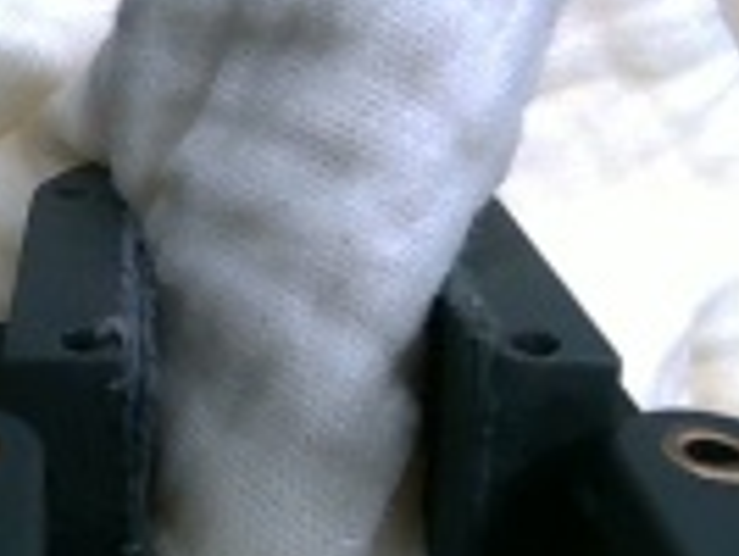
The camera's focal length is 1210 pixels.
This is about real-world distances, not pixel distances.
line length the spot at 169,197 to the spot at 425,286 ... 2.0 centimeters
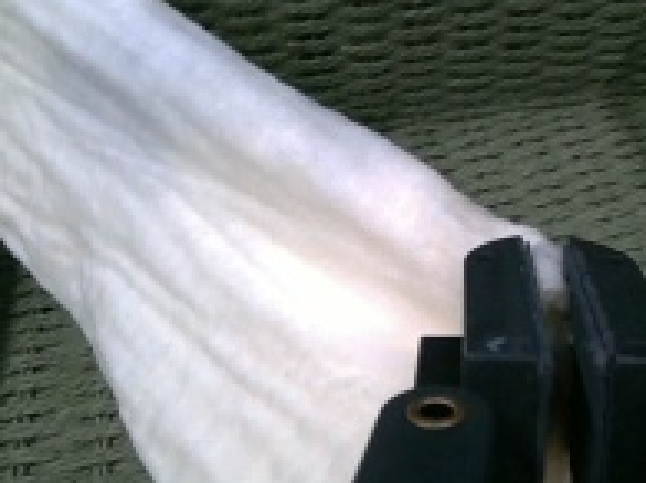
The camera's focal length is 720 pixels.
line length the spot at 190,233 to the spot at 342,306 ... 3.8 centimeters
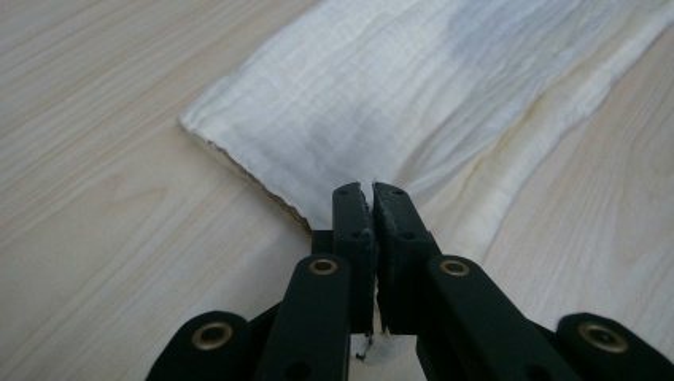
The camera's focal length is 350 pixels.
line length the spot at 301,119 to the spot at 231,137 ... 3.3 centimeters
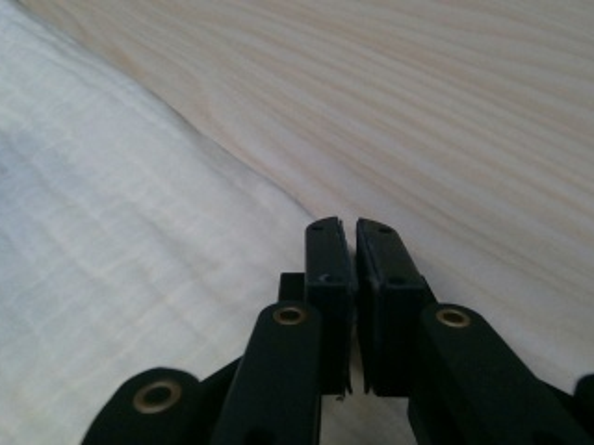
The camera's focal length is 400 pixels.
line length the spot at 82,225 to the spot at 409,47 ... 13.6 centimeters
